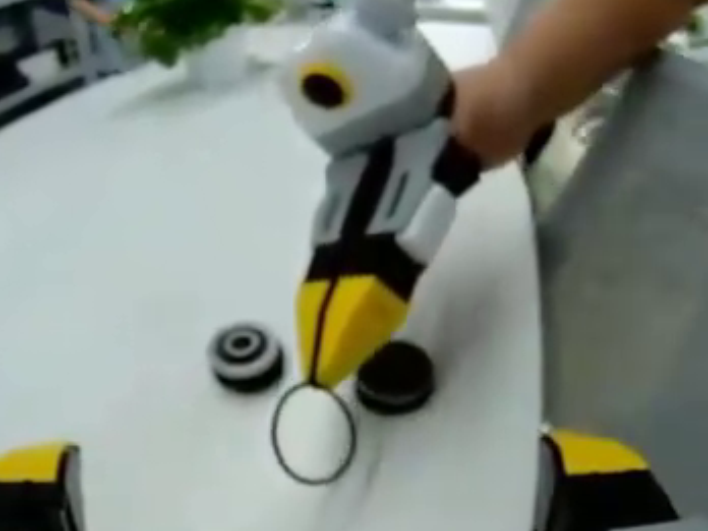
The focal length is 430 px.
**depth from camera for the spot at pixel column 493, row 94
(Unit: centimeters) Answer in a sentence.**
In this image, the depth of the spot at pixel column 493, row 94 is roughly 23.3 centimeters.

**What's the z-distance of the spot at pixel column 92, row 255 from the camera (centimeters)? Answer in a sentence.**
Seen from the camera, the spot at pixel column 92, row 255 lies at a depth of 34.7 centimeters.

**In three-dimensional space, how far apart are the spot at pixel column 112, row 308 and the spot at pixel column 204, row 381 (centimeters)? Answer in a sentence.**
The spot at pixel column 204, row 381 lies at a distance from the spot at pixel column 112, row 308 of about 11.2 centimeters.

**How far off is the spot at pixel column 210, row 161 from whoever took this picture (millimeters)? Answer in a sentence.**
The spot at pixel column 210, row 161 appears at a camera distance of 497 millimeters.

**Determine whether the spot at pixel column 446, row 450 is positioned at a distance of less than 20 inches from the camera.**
Yes.

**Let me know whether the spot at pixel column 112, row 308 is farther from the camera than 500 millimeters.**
No.

